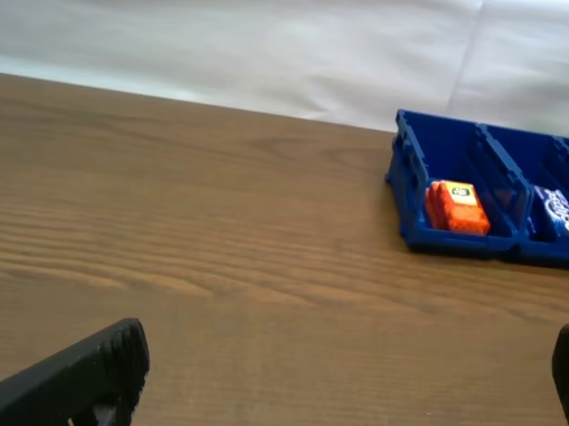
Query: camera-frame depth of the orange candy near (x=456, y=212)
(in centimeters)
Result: 38.8
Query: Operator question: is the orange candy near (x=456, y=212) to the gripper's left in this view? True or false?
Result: false
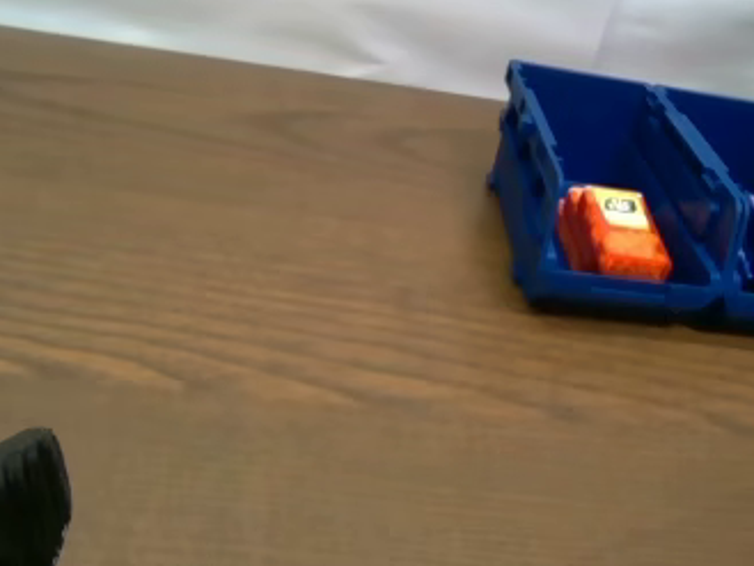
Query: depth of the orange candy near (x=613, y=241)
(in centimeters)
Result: 38.8
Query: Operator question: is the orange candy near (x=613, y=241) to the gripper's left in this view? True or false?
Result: false
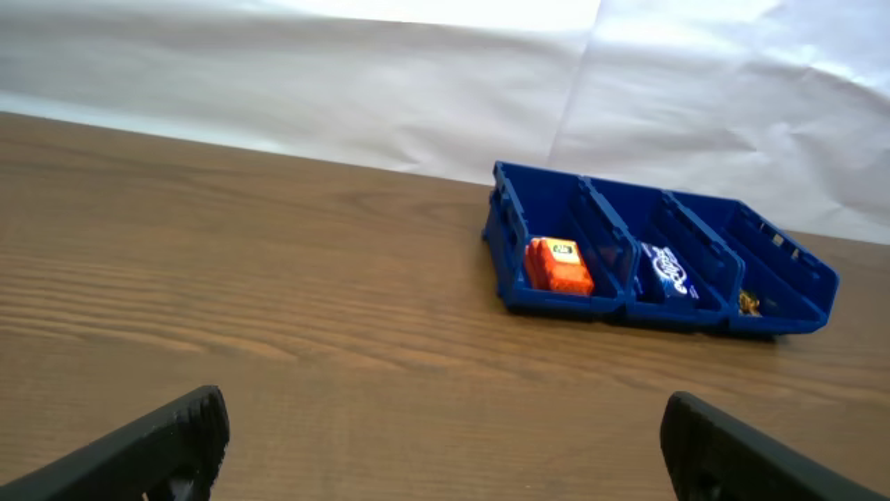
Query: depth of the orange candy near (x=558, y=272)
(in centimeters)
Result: 38.7
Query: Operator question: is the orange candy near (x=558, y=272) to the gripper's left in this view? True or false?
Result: false
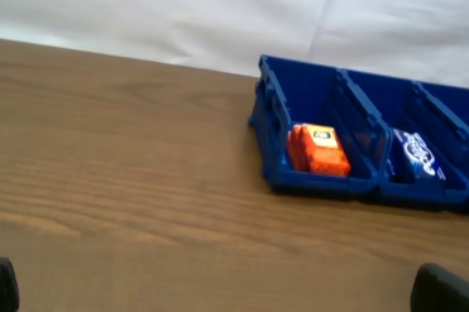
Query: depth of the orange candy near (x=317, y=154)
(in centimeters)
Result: 38.8
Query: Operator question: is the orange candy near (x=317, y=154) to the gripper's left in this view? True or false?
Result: false
